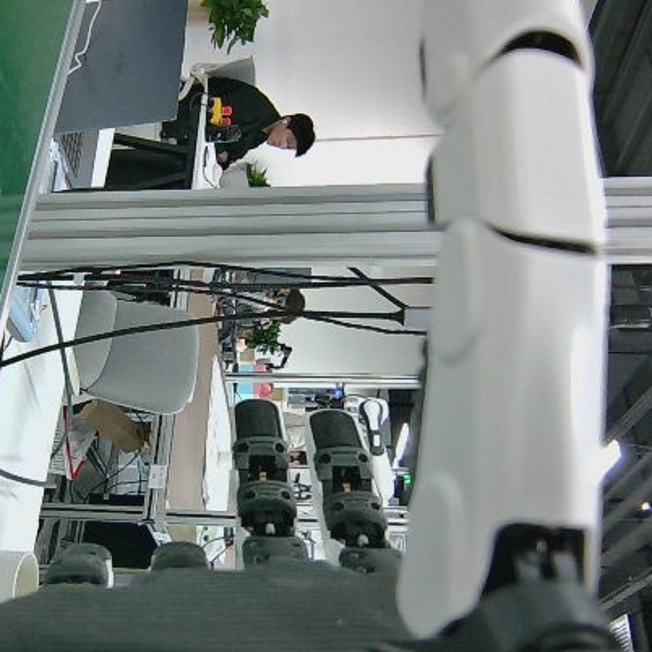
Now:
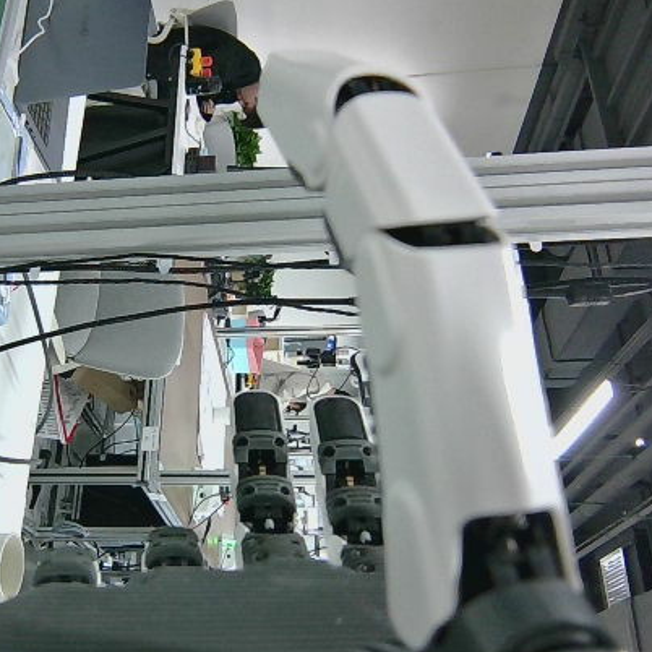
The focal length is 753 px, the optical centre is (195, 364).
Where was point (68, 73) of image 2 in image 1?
[102, 105]
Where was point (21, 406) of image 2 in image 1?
[39, 430]
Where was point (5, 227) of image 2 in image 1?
[53, 232]
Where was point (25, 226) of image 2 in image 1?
[73, 231]
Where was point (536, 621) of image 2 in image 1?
on the gripper
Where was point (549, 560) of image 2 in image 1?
on the gripper
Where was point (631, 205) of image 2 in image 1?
out of view
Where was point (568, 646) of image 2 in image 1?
on the gripper
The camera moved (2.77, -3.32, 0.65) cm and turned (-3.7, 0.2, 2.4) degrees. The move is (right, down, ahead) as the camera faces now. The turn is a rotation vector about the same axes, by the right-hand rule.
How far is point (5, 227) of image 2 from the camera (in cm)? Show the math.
Match in image 1: (53, 232)
Lens distortion: small
With the camera's turn undone = (53, 232) rotated by (3.7, -0.2, -2.4) degrees = (42, 187)
Parallax in y = 187 - 227 = -40 px
Pixels from centre = 187 - 364 = -177 px
Depth = (focal length * move down - pixels from centre * move ahead) / parallax = (753 * (-3.32) - (-177) * 0.65) / (-40) = (-2499.96 - (-115.05)) / (-40) = -2384.91 / (-40) = 59.6 cm
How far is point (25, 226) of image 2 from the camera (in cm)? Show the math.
Match in image 1: (73, 231)
Lens distortion: small
With the camera's turn undone = (73, 231) rotated by (3.7, -0.2, -2.4) degrees = (62, 186)
Parallax in y = 186 - 226 = -40 px
Pixels from centre = 186 - 364 = -178 px
Depth = (focal length * move down - pixels from centre * move ahead) / parallax = (753 * (-3.32) - (-178) * 0.65) / (-40) = (-2499.96 - (-115.7)) / (-40) = -2384.26 / (-40) = 59.6 cm
